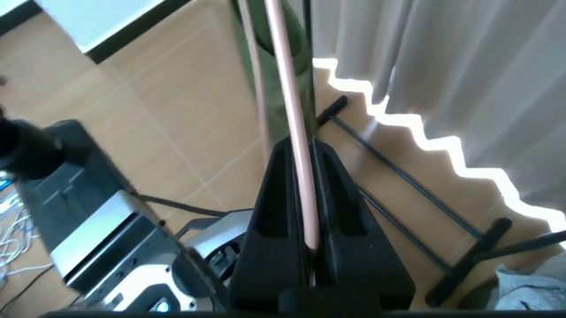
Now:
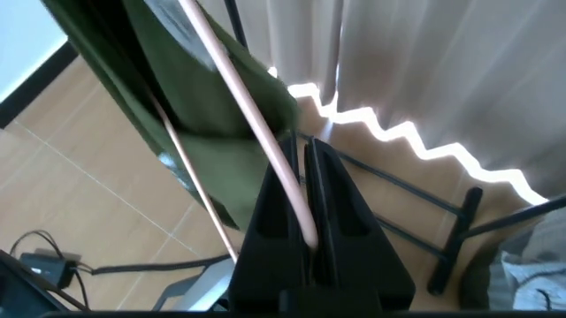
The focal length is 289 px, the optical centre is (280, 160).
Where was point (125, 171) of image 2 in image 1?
[182, 121]
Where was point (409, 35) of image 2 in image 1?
[470, 47]
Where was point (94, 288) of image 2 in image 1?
hidden
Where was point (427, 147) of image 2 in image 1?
[467, 165]
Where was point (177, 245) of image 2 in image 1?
[208, 194]
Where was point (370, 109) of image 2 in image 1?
[418, 116]
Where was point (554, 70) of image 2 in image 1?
out of view
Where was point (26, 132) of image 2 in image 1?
[112, 70]
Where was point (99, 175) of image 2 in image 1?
[160, 119]
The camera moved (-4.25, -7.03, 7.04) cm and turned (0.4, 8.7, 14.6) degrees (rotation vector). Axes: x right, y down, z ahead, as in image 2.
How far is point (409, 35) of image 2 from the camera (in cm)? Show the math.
Same point in image 1: (470, 47)
Lens distortion: small
Without the rotation = (470, 47) rotated by (-0.4, -8.7, -14.6) degrees = (382, 22)
Disparity in x = 382 - 409 = -27 px
Pixels from centre = 382 - 280 = 102 px
Depth = (focal length * move right - pixels from centre * move ahead) / disparity = (289 * (-4.25) - 102 * 7.04) / (-27) = (-1228.25 - 718.08) / (-27) = -1946.33 / (-27) = 72.1 cm
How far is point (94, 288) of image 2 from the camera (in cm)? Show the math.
Same point in image 1: hidden, so can't triangulate
Estimated depth: about 100.0 cm
